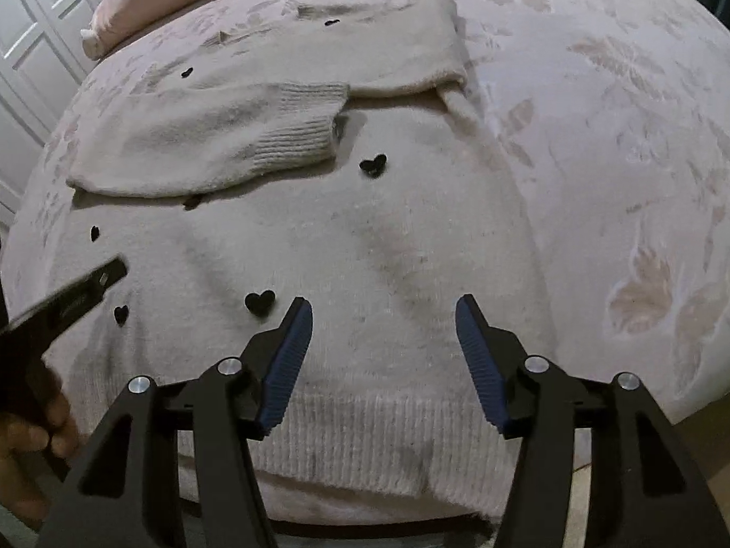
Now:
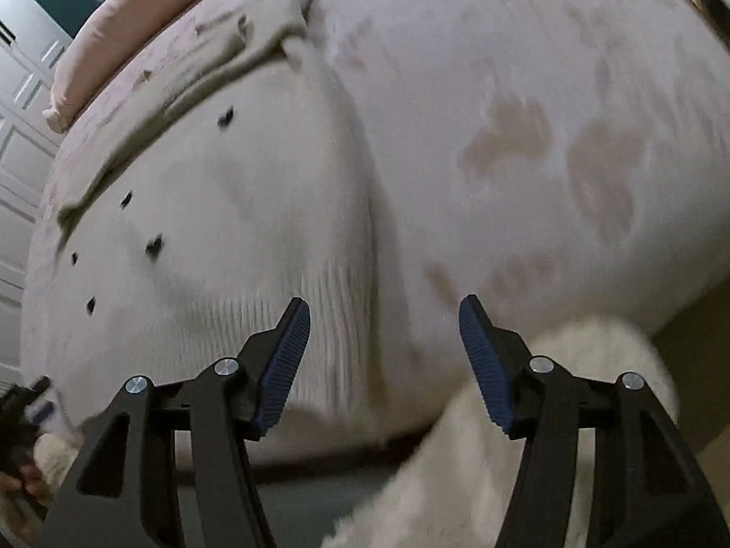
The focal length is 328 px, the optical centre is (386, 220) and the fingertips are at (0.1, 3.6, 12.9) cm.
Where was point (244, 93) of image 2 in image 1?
[389, 134]
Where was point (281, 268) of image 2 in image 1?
[452, 384]
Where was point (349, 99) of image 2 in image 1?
[518, 196]
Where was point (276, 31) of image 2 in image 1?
[438, 74]
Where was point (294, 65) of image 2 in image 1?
[459, 129]
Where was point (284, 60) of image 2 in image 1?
[440, 113]
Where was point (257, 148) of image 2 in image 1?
[425, 224]
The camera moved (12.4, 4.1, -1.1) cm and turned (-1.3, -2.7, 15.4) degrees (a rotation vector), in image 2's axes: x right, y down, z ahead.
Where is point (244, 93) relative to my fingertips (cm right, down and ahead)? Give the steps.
Same point in image 1: (389, 134)
Lens distortion: too large to triangulate
Estimated depth: about 26.4 cm
Right of the camera: about -13.1 cm
Down from the camera: about -11.7 cm
Offset = (right, down, depth) - fingertips = (-13.1, -11.7, 26.4) - (0.1, 3.6, 12.9) = (-13.2, -15.3, 13.5) cm
Would the fingertips close on that exact spot? no
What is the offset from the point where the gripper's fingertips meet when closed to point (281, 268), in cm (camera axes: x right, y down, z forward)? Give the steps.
Same point in image 1: (452, 384)
Lens distortion: large, but it mostly cancels out here
Without the rotation = (452, 384) rotated by (1.3, 2.7, -15.4) degrees = (508, 352)
Shift in x = 508 - 281 = 227 px
Pixels from centre = 508 - 386 = 122 px
Depth = (focal length * move right - pixels from centre * move ahead) / shift = (328 * 12.4 - 122 * (-1.1)) / 227 = (4067.2 - (-134.2)) / 227 = 4201.4 / 227 = 18.5 cm
Right of the camera: about -6.2 cm
Down from the camera: about 2.8 cm
Offset = (right, down, depth) - fingertips = (-6.2, 2.8, 18.5) - (0.1, 3.6, 12.9) = (-6.3, -0.8, 5.6) cm
Would the fingertips close on that exact spot? no
